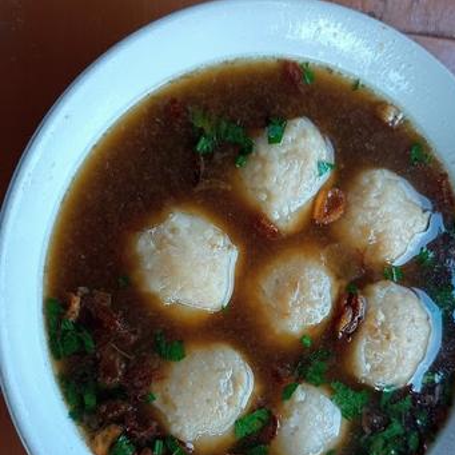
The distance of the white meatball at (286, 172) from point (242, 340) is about 5.7 cm.
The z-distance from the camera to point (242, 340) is 40.6 cm.
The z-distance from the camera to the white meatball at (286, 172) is 39.7 cm.
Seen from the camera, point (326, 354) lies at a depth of 41.0 cm.
